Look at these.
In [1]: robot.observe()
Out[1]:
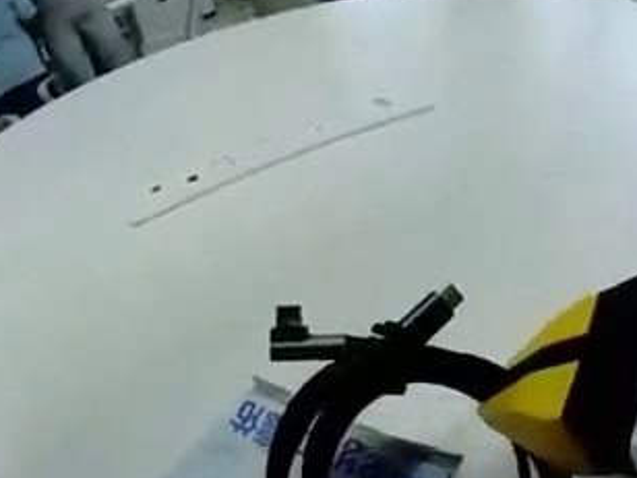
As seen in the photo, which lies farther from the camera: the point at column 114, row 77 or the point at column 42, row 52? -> point at column 42, row 52
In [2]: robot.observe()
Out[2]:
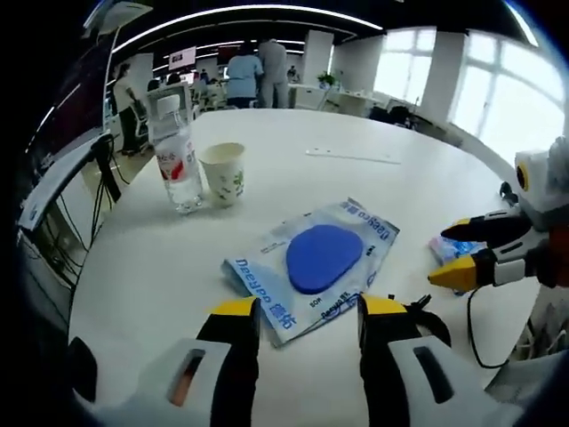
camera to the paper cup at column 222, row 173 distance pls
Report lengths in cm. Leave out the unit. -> 23.3
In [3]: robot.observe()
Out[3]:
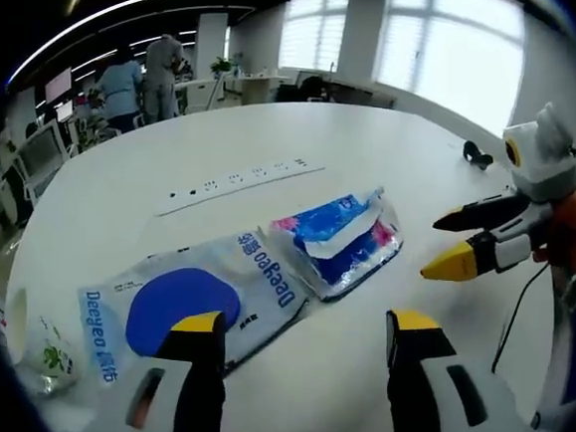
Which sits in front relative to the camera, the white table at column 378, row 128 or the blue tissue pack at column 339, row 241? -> blue tissue pack
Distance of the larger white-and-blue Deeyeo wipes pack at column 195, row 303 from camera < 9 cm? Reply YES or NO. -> NO
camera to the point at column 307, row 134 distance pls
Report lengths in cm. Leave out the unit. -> 51.7
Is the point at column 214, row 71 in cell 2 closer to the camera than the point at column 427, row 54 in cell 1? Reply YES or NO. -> NO
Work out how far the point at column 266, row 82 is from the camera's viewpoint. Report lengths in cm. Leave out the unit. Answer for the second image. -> 194.5
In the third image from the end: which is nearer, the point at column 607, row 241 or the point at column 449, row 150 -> point at column 607, row 241
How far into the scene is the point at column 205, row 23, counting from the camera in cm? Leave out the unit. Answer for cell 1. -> 266.4
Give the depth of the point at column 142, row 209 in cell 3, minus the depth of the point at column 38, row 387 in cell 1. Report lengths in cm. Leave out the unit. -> 3.8
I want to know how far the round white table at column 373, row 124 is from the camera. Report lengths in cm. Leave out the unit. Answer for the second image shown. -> 85.2
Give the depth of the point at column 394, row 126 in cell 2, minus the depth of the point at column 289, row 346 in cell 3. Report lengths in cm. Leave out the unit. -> 79.5
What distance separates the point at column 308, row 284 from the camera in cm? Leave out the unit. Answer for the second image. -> 19.1
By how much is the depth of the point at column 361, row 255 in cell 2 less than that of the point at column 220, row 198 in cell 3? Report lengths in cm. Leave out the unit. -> 5.4
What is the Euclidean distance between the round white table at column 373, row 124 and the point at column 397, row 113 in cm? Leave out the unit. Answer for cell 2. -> 177.3
